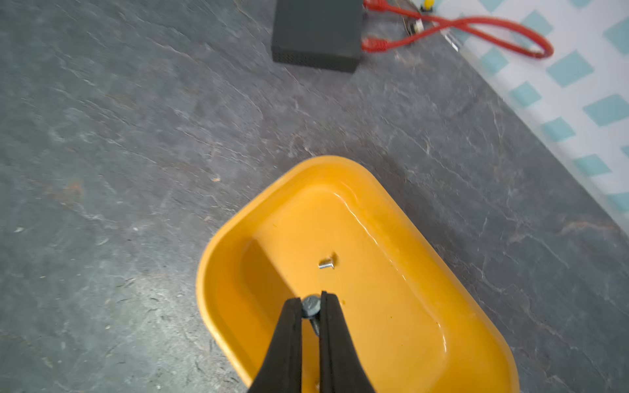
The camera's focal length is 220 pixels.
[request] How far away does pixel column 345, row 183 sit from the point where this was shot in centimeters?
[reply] About 23.9 cm.
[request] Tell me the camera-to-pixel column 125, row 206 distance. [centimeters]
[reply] It's roughly 22.6 cm from the lens.
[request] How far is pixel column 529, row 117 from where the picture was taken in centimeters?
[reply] Looks like 28.8 cm.
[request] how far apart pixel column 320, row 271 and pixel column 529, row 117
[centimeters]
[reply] I'd say 32.9 cm.
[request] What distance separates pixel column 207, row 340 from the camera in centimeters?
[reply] 21.4 cm.
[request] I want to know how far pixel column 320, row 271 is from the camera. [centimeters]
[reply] Its depth is about 22.9 cm.
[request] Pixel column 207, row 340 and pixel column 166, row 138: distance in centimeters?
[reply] I'd say 19.9 cm.
